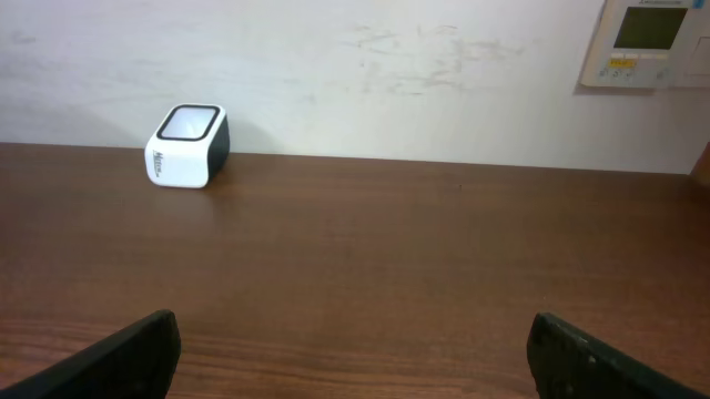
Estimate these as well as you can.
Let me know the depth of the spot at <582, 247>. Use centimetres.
Approximately 42.1 cm
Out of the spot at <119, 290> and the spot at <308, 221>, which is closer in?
The spot at <119, 290>
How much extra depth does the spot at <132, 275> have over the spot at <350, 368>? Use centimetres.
Approximately 8.0 cm
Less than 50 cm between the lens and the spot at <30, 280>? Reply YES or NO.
YES
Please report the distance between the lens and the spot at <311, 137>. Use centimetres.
Approximately 63.0 cm
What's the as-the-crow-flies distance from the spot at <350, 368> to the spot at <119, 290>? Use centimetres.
Approximately 22.9 cm
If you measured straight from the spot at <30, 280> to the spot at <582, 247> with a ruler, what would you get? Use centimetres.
Approximately 58.7 cm
